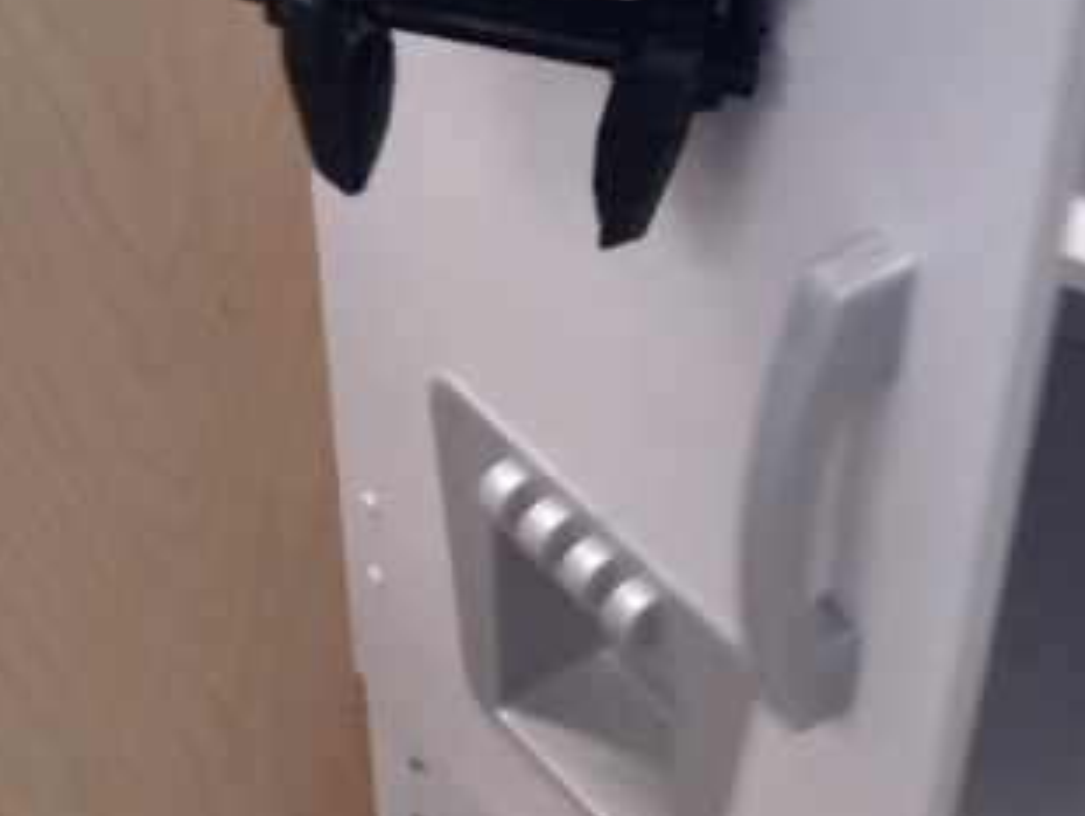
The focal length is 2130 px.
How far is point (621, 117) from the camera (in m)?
0.401
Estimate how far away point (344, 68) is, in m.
0.406
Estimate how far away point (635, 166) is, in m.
0.410
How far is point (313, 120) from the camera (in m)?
0.420
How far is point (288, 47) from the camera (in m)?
0.405
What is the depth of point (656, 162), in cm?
40.8
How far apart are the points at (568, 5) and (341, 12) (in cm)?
4.3
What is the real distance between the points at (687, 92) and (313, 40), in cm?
7.2
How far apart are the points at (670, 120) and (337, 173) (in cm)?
7.3
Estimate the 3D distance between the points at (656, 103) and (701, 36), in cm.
1.4
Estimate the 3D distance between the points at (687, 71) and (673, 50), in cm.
0.5
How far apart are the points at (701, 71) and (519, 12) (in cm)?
3.6
